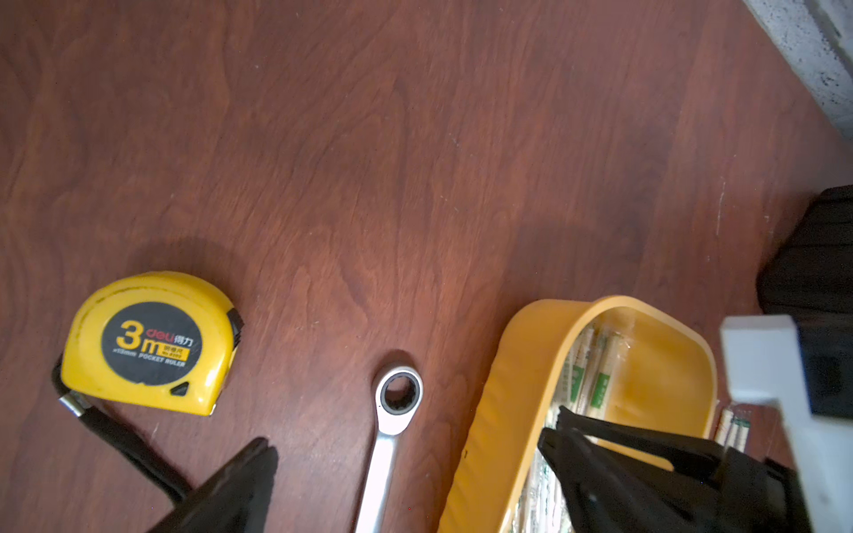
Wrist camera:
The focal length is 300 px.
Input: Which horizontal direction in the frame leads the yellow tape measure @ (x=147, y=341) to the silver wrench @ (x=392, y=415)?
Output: right
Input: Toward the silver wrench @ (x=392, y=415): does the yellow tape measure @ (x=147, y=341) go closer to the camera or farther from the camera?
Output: farther
